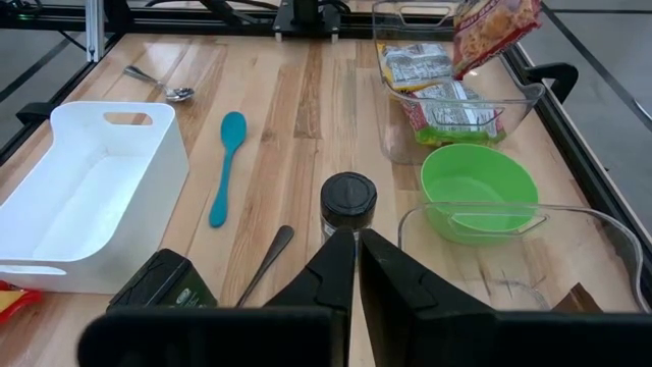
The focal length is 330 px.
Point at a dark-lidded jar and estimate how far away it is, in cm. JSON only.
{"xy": [349, 195], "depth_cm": 25.6}
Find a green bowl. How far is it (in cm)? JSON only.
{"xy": [470, 173], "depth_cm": 39.7}
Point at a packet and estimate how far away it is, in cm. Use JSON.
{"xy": [492, 21], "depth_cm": 39.2}
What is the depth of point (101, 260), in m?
0.26
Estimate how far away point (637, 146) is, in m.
1.78
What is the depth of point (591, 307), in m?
0.19
